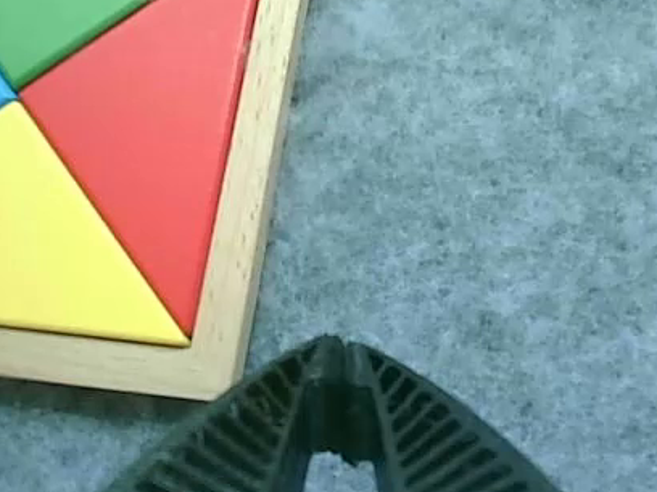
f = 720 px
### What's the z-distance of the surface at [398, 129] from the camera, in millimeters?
161 mm

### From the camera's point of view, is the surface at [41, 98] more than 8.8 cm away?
Yes

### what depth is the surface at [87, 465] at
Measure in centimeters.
15.0 cm

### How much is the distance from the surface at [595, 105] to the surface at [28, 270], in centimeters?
12.5 cm

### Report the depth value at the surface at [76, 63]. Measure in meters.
0.163 m

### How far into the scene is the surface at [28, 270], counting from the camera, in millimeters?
153 mm

